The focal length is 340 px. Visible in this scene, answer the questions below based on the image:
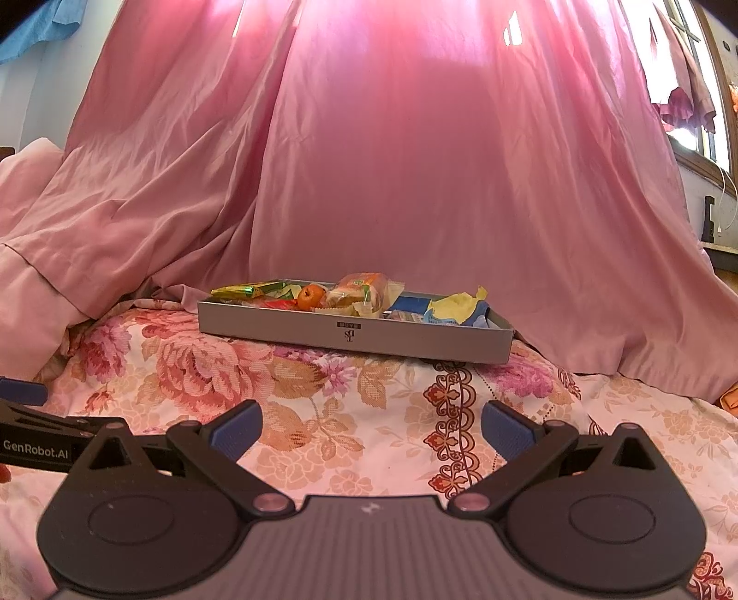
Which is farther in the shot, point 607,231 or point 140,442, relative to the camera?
point 607,231

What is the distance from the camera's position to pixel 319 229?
0.562m

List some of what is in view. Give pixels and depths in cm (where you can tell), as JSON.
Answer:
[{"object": "shallow grey box", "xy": [276, 323], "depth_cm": 34.3}, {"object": "wrapped bread pack", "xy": [357, 291], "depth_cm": 34.1}, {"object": "green-yellow packet", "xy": [244, 291], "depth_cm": 36.5}, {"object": "window", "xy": [705, 129]}, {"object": "floral cloth", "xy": [369, 393], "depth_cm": 32.3}]

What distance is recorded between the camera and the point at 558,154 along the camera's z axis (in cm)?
47.0

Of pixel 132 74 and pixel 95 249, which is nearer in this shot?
pixel 95 249

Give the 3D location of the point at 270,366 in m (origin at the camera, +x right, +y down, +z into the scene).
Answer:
(-0.103, 0.046, 0.334)

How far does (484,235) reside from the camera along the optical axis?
0.591m

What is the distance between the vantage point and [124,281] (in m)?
0.374

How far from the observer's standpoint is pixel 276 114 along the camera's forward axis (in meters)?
0.493

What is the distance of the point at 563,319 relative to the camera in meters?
0.554

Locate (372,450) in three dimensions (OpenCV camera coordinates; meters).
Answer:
(0.000, 0.119, 0.298)

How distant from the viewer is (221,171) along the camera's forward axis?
1.822ft

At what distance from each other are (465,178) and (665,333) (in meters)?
0.473

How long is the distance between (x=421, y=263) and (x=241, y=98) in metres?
0.506

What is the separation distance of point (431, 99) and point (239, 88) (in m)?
0.392

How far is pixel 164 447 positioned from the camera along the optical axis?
74mm

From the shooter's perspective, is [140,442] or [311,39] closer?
[140,442]

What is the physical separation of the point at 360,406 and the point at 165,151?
64.1 centimetres
